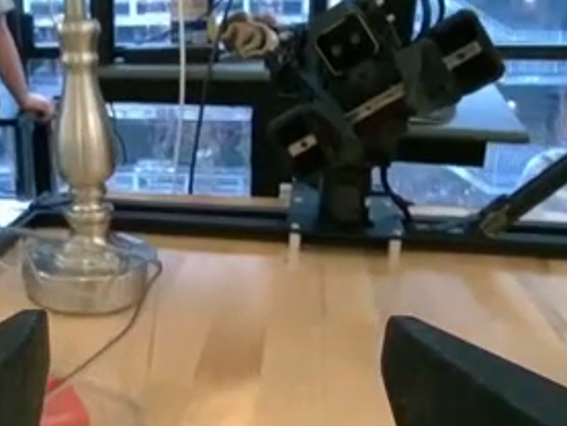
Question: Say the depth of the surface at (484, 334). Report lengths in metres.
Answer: 0.59

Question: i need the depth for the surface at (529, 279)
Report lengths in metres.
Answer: 0.72

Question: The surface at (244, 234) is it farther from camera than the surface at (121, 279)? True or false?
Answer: true

